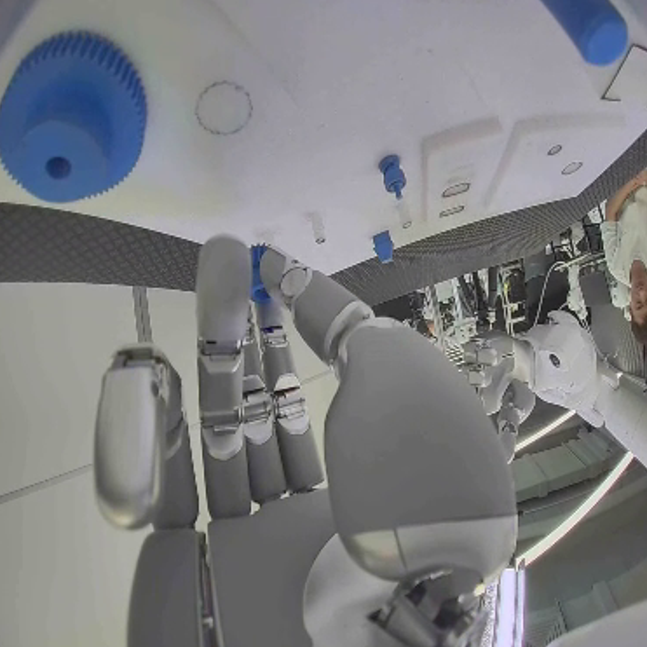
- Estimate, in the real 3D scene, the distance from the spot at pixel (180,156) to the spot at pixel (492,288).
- Approx. 853 mm.
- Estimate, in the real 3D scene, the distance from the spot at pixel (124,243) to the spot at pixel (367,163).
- Approx. 175 mm.
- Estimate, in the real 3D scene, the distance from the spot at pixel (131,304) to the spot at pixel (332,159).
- Approx. 1046 mm.
